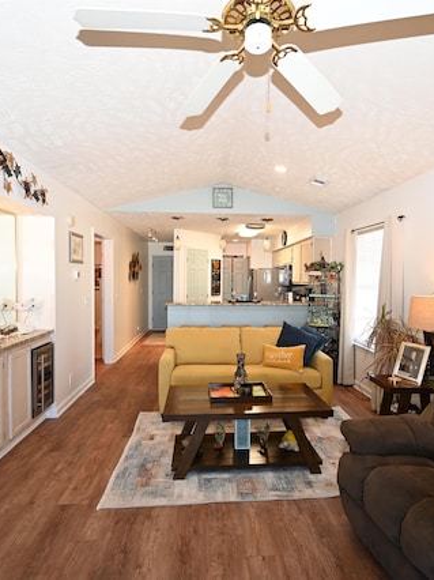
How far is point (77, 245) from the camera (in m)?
4.262
